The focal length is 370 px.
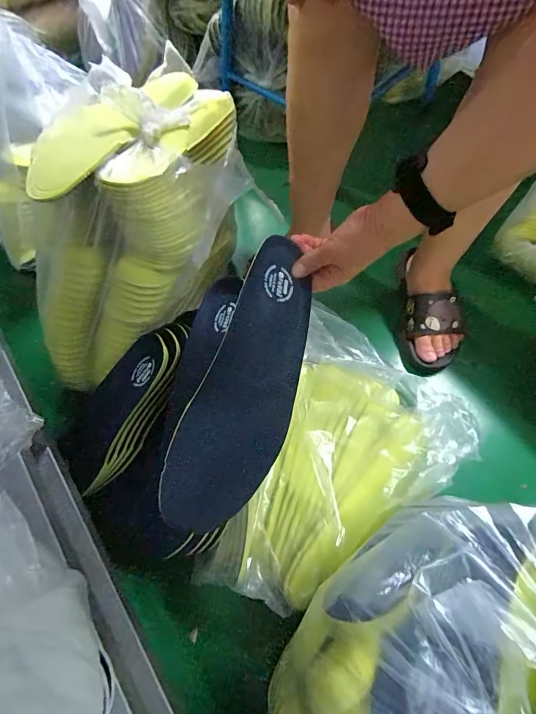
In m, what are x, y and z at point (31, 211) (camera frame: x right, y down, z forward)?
(-0.393, -0.243, 0.611)

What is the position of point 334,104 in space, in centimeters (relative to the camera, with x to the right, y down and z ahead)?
(8.3, -31.7, 45.9)

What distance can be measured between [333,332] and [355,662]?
409 millimetres

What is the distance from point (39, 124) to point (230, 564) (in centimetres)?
74.5

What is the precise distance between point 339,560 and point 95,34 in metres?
1.068

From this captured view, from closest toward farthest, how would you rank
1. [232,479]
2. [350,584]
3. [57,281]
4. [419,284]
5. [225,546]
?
[350,584] → [232,479] → [225,546] → [57,281] → [419,284]

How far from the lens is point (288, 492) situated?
468 millimetres

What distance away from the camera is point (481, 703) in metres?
0.210

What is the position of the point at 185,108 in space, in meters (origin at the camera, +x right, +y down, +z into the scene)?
(-0.108, -0.328, 0.482)

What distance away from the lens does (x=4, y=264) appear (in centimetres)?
78.4

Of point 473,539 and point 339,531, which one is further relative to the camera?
point 339,531

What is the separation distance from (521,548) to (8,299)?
37.16 inches

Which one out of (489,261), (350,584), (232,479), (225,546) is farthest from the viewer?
(489,261)

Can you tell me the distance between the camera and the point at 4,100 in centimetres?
55.1

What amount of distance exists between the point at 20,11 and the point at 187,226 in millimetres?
962

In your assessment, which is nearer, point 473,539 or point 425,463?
point 473,539

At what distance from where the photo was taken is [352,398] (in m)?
0.524

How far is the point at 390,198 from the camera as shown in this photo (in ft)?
1.074

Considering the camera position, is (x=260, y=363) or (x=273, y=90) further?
(x=273, y=90)

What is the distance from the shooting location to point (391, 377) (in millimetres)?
520

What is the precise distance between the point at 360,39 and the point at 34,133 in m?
0.535

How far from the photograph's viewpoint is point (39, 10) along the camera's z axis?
91.7 centimetres

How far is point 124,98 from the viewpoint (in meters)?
0.425
